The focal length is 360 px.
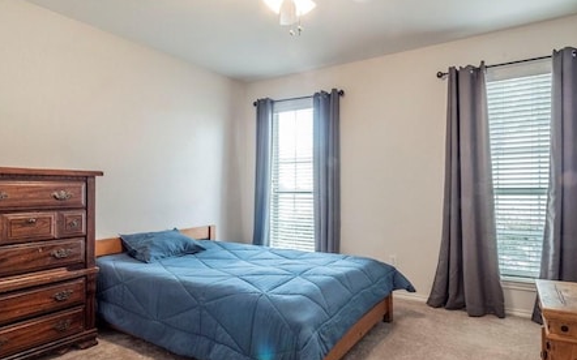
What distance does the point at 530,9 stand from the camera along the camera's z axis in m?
2.96

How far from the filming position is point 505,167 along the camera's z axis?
10.9 feet

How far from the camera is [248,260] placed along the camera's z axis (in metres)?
2.97

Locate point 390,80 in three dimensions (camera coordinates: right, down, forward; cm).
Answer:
(108, -106, 388)

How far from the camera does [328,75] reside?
4250 millimetres

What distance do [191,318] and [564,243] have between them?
2.91 m

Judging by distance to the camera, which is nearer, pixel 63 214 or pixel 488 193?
pixel 63 214

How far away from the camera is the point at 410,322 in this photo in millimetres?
2999

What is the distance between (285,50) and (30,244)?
279cm

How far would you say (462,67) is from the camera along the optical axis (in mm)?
3469

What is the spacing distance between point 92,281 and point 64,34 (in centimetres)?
201

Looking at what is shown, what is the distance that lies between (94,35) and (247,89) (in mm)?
2043

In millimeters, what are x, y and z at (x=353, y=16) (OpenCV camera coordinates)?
(526, -1339, 2998)

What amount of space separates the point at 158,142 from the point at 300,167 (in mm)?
1684

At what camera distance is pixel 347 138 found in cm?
408

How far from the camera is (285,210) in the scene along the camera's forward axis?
4532 mm

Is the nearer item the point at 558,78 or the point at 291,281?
the point at 291,281

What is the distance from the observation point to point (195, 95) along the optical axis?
414 cm

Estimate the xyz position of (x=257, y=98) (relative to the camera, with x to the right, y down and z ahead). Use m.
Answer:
(-0.41, -1.07, 4.75)

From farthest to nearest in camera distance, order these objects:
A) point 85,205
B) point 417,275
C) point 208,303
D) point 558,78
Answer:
point 417,275 → point 558,78 → point 85,205 → point 208,303

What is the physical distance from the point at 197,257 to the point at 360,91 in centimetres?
248

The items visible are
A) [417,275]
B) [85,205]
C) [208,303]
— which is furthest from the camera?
[417,275]

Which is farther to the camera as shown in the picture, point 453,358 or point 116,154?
point 116,154
